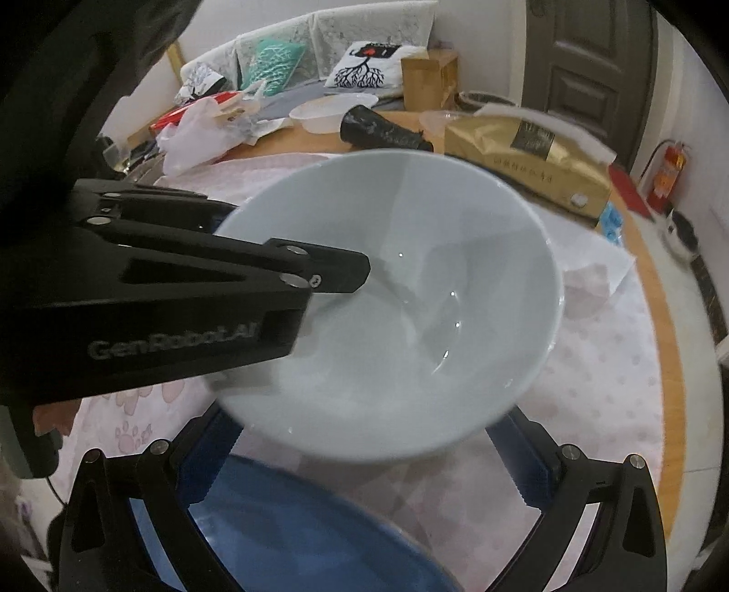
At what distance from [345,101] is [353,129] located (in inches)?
7.09

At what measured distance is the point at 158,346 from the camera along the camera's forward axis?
40 mm

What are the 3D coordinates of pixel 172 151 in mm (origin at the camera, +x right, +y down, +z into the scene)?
(-298, -249, 311)

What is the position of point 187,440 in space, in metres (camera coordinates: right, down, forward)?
(-0.055, 0.041, 0.069)

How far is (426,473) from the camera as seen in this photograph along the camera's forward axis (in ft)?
0.399

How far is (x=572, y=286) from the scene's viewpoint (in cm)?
16.0

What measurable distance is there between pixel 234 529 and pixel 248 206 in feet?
0.518

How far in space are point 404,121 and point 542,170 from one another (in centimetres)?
27.6

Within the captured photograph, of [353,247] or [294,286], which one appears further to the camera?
[353,247]

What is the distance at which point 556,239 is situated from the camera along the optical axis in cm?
17.8

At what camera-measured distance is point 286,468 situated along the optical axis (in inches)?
5.14

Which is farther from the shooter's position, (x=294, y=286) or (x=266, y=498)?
(x=266, y=498)

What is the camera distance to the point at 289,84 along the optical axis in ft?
3.698

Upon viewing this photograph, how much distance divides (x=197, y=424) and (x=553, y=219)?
10.38 inches

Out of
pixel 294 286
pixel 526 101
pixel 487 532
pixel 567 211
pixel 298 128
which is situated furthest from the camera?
pixel 526 101

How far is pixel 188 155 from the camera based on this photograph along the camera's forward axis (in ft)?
1.040

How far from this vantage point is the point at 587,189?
0.154 m

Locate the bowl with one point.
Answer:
(410, 296)
